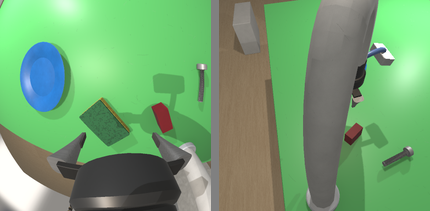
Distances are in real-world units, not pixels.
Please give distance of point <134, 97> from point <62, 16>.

~30.9 centimetres.

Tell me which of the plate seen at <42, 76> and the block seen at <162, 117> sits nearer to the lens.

The block.

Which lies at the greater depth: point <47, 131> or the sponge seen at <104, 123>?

Point <47, 131>.

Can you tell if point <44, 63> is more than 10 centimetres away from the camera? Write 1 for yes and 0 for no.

1

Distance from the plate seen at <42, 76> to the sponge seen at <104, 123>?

~22.6 centimetres.

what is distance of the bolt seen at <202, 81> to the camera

~15.7 centimetres.

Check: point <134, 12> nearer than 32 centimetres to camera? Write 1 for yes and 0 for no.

1

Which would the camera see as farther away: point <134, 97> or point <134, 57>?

Point <134, 97>.

